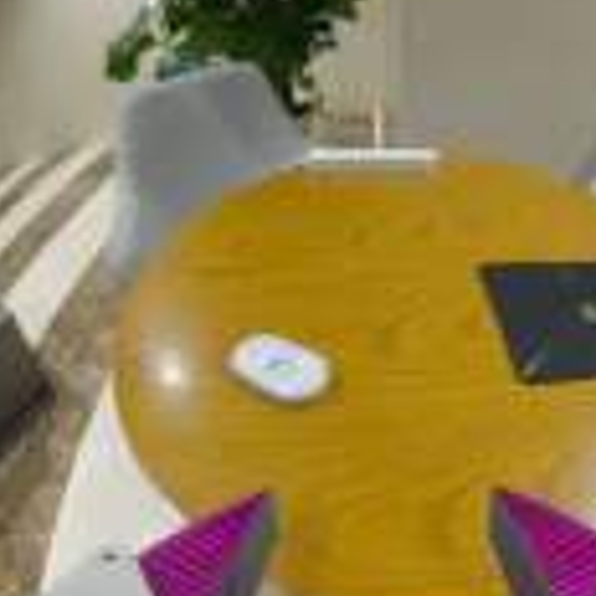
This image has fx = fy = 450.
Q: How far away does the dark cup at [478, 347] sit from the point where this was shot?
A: I can't answer that: there isn't a dark cup in the photo.
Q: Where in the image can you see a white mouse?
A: [285, 372]
